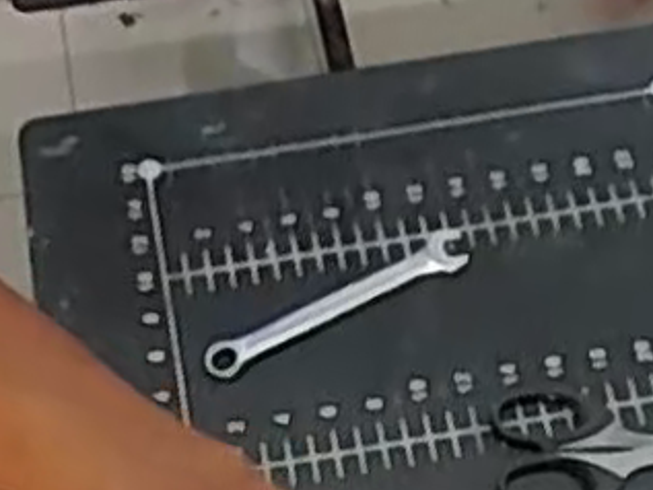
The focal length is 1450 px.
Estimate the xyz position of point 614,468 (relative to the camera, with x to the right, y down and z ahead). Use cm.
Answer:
(12.0, 9.3, 59.8)

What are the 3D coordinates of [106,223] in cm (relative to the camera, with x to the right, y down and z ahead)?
(-10.3, -1.0, 67.9)

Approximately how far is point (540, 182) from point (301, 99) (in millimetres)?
123

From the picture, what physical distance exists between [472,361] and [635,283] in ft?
0.28

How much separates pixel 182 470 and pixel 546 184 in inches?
12.63

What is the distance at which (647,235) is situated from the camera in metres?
0.67

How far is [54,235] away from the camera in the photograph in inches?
26.61

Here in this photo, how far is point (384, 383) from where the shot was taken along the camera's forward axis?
0.62 meters

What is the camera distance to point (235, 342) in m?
0.63

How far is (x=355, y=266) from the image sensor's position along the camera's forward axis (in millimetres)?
663

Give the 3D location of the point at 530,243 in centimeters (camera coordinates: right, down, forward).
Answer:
(9.4, 0.0, 66.8)

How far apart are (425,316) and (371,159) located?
0.09m

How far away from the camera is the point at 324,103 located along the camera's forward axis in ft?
2.33

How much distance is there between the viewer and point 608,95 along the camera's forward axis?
70.9 centimetres

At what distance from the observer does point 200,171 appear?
69.6 centimetres

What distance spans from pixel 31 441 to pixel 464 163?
0.32 metres

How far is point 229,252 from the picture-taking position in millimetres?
666
